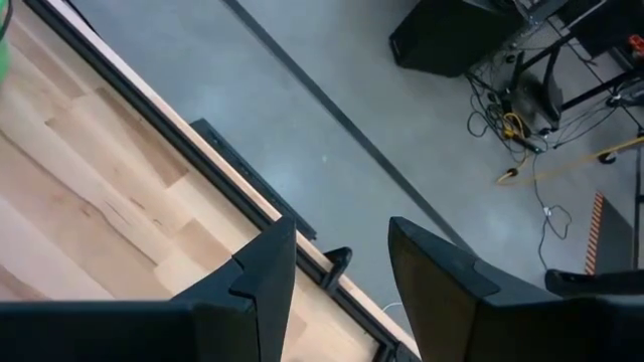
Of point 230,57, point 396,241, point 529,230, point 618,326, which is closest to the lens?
point 618,326

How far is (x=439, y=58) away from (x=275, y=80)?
1.20m

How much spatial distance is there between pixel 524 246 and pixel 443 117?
101.0 centimetres

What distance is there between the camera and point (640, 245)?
9.358ft

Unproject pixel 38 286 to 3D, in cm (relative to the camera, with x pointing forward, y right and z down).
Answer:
(35.5, -30.9, 11.8)

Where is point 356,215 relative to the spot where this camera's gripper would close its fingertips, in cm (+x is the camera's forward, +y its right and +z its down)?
(150.3, 16.7, 16.5)

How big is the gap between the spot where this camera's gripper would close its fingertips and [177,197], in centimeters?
40.4

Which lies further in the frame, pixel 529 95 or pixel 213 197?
pixel 529 95

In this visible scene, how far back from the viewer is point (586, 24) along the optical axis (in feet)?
8.27

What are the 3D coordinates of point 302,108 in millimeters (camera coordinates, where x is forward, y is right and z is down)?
(1708, -95, -366)

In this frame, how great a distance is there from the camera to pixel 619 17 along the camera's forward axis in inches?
96.35

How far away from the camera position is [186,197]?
460 millimetres

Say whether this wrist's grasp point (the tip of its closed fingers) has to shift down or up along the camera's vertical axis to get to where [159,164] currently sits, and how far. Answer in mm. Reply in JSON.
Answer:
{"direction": "up", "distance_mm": 38}

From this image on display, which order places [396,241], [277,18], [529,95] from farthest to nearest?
1. [529,95]
2. [277,18]
3. [396,241]

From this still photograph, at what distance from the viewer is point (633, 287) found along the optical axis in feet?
5.85

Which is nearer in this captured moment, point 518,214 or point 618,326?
point 618,326

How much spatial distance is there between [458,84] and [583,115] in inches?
61.54

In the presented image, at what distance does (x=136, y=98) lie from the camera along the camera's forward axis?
0.47 meters

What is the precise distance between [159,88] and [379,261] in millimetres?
1258

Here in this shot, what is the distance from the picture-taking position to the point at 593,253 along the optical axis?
97.21 inches

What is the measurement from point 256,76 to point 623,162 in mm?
3826

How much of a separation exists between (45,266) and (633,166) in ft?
15.48

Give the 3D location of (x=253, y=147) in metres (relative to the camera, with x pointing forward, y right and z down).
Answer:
(1.487, -0.307, -0.141)

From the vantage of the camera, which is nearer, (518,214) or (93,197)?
(93,197)

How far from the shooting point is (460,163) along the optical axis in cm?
214.0

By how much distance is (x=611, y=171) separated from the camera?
3119mm

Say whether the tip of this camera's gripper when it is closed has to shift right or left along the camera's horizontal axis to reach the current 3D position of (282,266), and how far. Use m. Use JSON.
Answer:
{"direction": "left", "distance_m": 0.020}
